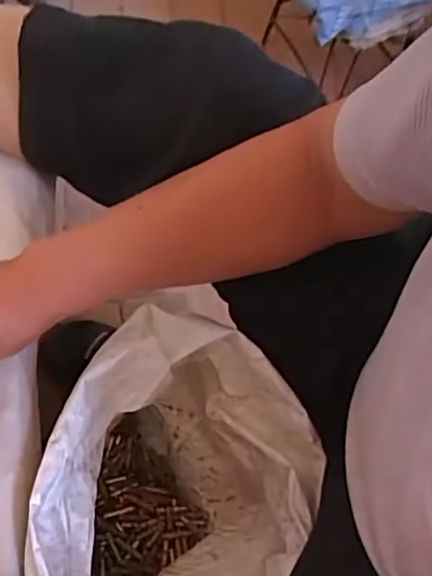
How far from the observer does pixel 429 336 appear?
35.7cm

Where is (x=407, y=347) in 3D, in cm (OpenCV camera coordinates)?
(11.3, 3.8, 38.6)

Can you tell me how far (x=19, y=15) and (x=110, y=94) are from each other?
4.98 inches

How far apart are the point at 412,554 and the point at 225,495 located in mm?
403

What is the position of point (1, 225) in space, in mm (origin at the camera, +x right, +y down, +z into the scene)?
(-197, -55, 558)

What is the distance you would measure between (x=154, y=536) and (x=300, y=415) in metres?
0.326

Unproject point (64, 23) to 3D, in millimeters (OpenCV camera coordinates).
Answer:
(-125, -211, 521)

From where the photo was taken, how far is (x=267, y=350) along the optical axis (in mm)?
553

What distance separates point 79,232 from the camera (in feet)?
1.492

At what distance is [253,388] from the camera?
1.907ft

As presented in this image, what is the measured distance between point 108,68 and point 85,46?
0.026 metres

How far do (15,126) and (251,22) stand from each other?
1.368 meters

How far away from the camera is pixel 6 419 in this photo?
0.484 m

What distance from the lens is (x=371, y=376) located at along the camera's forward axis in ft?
1.458

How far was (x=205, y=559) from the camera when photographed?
60.6cm

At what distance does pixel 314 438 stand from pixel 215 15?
4.691 feet

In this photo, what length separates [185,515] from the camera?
0.775m

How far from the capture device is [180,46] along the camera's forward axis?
1.709ft
